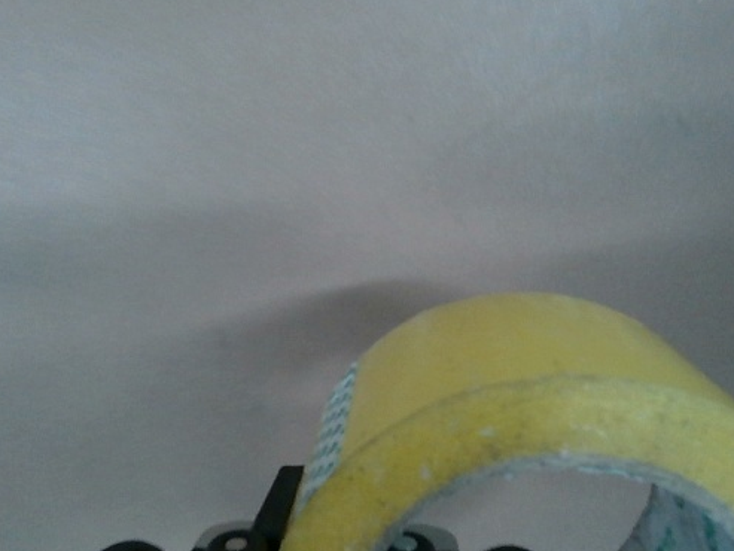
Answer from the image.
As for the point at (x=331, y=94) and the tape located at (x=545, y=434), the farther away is the point at (x=331, y=94).
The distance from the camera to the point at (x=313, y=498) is 103mm.
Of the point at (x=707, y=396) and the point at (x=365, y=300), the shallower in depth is the point at (x=707, y=396).
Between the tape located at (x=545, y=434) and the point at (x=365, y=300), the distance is 129mm.
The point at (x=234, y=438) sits 231mm from the camera.
